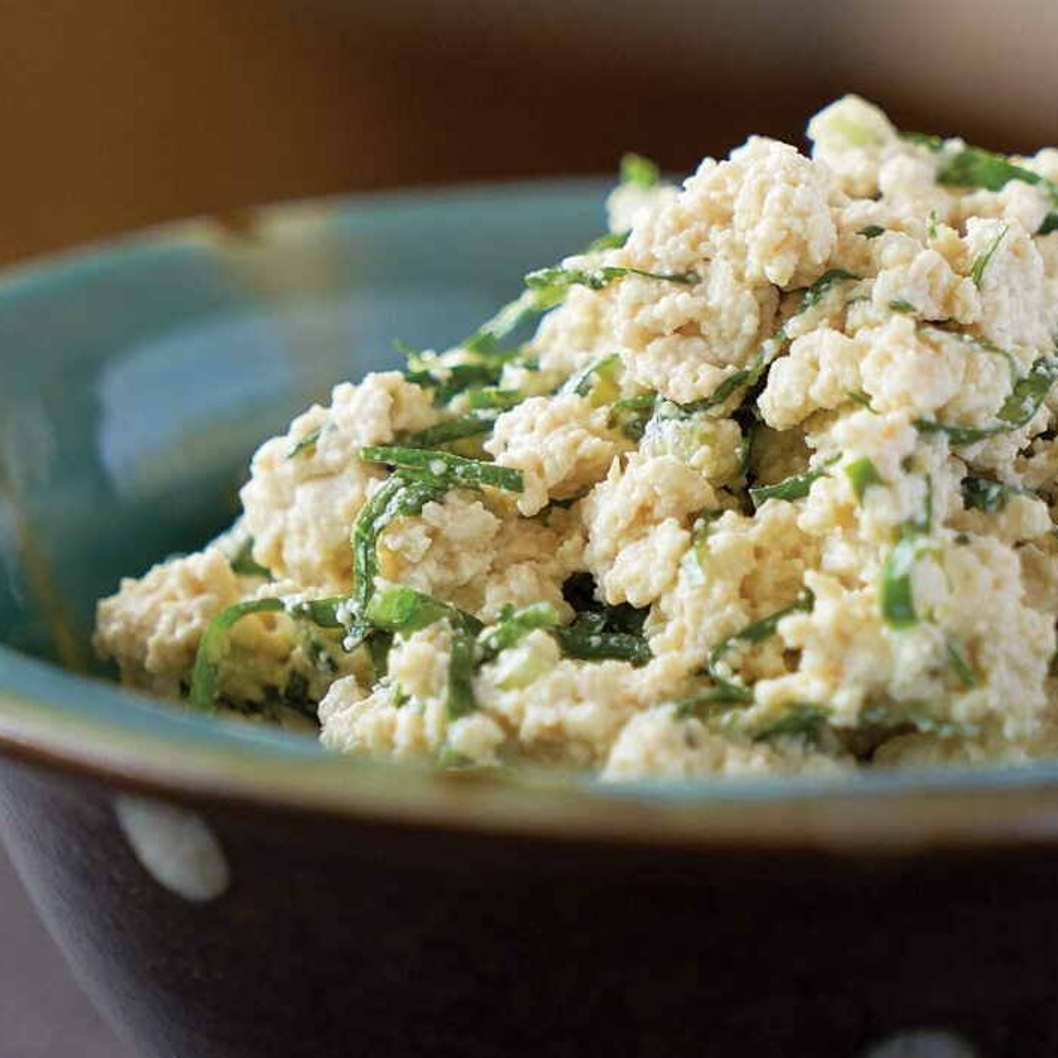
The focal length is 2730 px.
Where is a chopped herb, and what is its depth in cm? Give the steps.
Position in the image: (371, 526)
Opposite edges: (346, 648), (413, 470)
Apparent size = sqrt((413 - 346)^2 + (648 - 470)^2) = 190 px
True size ≈ 1.6 cm
Distance = focal length * true size / apparent size = 2730 * 1.6 / 190 = 23.0 cm
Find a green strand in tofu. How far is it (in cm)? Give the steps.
Position in the image: (448, 467)
Opposite edges: (361, 449), (526, 484)
Apparent size = sqrt((526 - 361)^2 + (484 - 449)^2) = 169 px
True size ≈ 1.4 cm
Distance = focal length * true size / apparent size = 2730 * 1.4 / 169 = 22.6 cm
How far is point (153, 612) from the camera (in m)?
0.24
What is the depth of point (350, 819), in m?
0.18
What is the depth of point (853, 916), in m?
0.18
